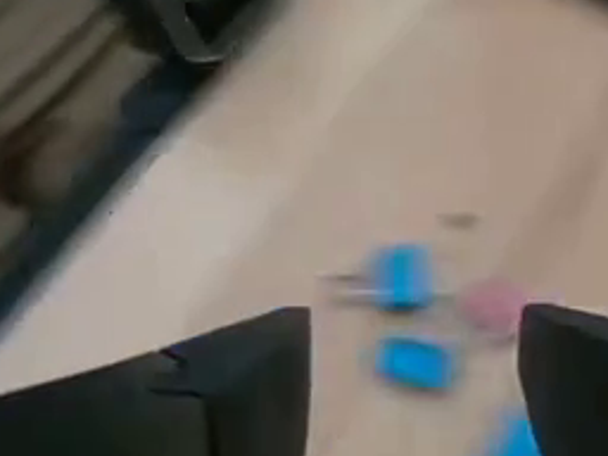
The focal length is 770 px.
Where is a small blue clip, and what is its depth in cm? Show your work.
Position in the image: (404, 279)
Edge pixels: (366, 279), (433, 279)
Span in pixels = 433 − 366 = 67 px
Actual span ≈ 1.7 cm
Depth = focal length × actual span ÷ span in pixels = 770 × 1.7 ÷ 67 = 19.5 cm
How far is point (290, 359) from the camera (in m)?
0.090
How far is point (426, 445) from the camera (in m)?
0.170
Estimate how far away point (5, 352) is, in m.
0.203
